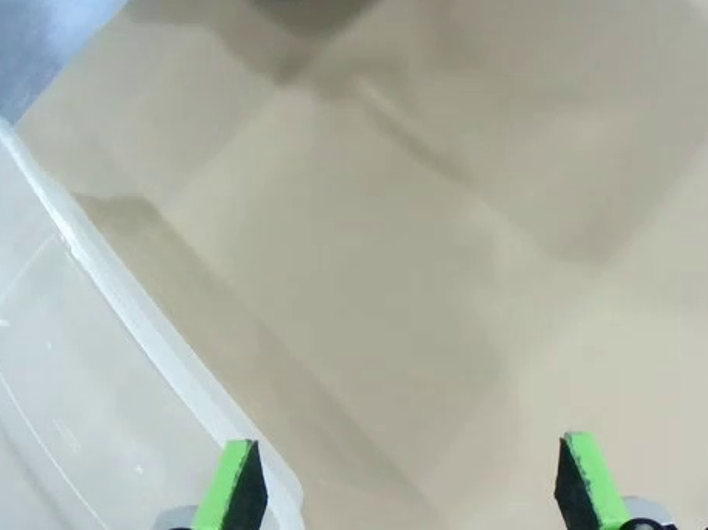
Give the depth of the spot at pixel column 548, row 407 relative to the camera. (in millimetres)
315 mm

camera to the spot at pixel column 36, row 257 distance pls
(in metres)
0.370 m

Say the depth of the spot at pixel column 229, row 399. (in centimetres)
33.7 cm

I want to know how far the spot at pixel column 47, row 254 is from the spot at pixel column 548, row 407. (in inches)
14.2 in

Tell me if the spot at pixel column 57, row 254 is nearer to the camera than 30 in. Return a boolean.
True

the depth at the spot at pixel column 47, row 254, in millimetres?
368 mm

